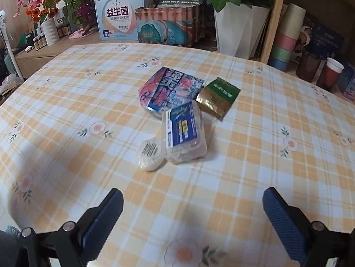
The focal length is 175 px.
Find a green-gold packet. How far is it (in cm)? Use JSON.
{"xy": [217, 96], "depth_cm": 30.2}
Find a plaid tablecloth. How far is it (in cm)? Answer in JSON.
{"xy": [250, 158], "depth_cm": 23.8}
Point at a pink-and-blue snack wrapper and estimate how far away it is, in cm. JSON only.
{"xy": [170, 88], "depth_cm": 29.3}
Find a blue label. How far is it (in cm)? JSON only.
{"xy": [184, 132], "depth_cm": 20.9}
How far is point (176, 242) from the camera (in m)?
0.164
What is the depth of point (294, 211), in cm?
7.8
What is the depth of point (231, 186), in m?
0.210
